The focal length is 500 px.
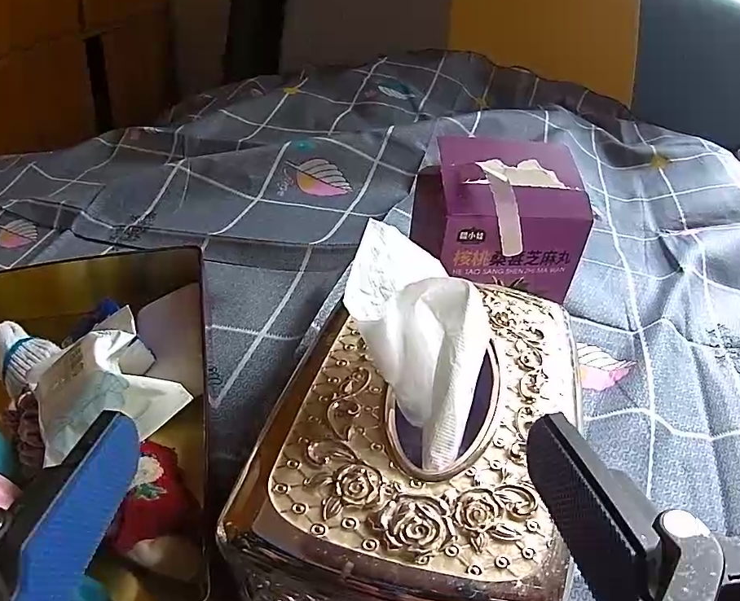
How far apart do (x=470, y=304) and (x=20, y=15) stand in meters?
1.18

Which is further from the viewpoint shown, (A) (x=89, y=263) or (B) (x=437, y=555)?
(A) (x=89, y=263)

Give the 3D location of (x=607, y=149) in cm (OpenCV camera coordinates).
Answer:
(39.3, -24.0, 72.8)

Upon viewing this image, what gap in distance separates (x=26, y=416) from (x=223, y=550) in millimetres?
152

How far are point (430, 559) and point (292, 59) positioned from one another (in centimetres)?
108.0

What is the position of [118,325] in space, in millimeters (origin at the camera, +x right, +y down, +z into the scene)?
(-149, 16, 271)

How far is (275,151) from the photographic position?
1.818ft

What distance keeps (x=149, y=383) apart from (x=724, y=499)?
357mm

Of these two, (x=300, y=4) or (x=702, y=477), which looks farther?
(x=300, y=4)

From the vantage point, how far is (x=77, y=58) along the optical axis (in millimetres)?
981

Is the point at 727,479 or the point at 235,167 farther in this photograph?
the point at 235,167

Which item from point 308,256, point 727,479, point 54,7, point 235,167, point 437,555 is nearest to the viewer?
point 437,555

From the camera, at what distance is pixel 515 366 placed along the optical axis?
0.658ft

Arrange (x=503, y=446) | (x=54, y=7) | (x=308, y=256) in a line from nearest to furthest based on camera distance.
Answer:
1. (x=503, y=446)
2. (x=308, y=256)
3. (x=54, y=7)

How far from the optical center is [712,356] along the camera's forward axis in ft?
1.19

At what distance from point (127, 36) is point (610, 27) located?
3.915ft

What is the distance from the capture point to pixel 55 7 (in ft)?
2.81

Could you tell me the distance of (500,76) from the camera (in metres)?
0.87

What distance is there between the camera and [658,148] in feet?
2.27

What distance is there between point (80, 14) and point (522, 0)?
3.404 feet

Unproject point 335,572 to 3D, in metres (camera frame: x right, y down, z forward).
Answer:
(-0.009, 0.083, 0.136)

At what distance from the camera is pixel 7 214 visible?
1.627 feet

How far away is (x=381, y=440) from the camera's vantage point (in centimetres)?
17.0
